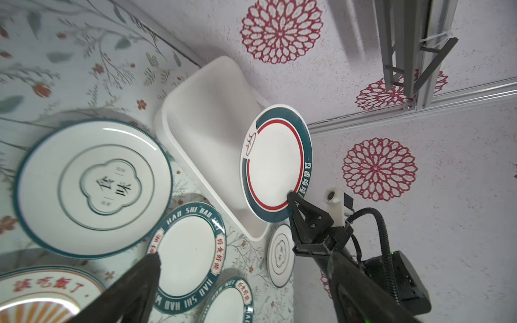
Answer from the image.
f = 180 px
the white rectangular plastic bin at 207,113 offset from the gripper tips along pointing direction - 33.6 cm
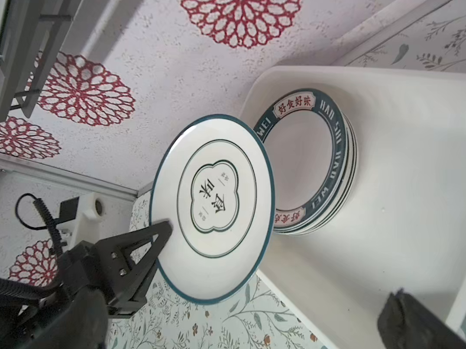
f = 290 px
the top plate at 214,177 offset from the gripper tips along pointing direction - 21.9 cm
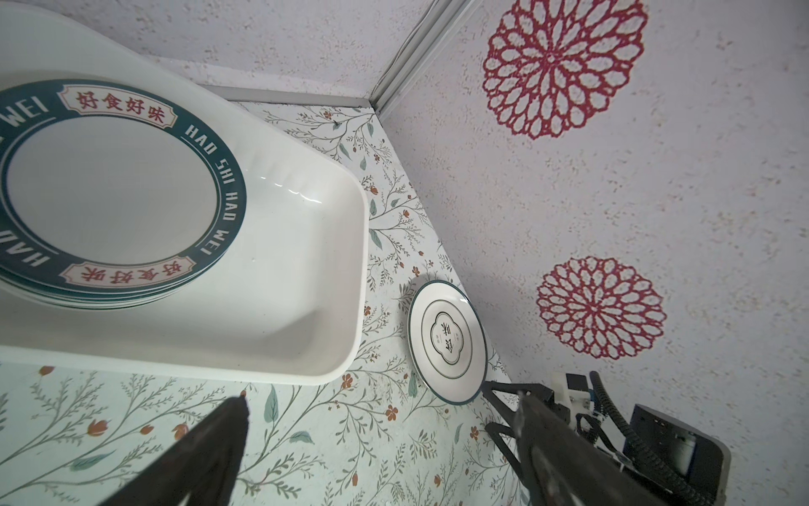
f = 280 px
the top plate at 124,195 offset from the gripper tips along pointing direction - 16.8 cm
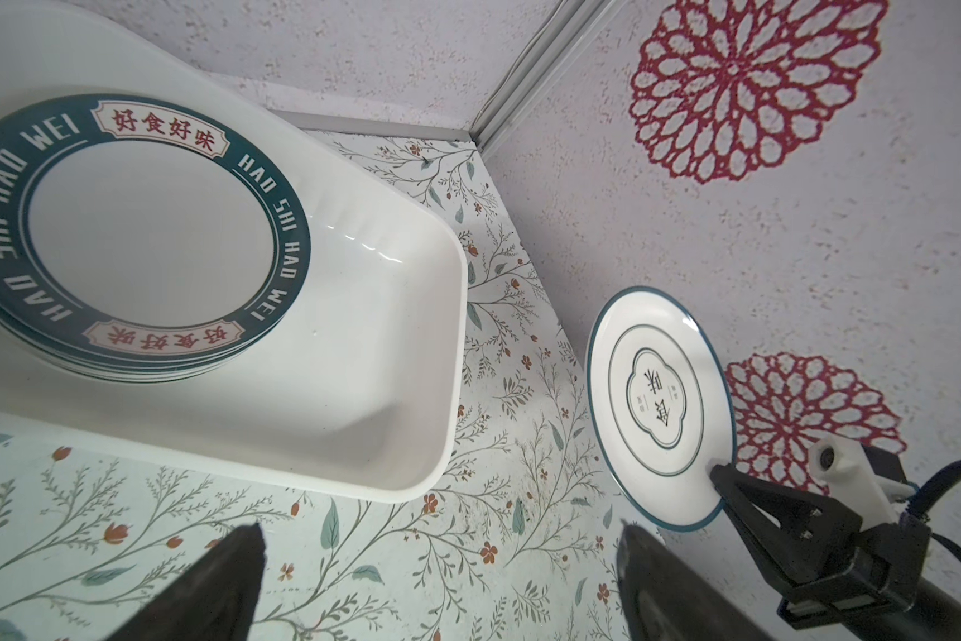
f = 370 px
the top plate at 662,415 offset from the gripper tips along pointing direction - 17.6 cm
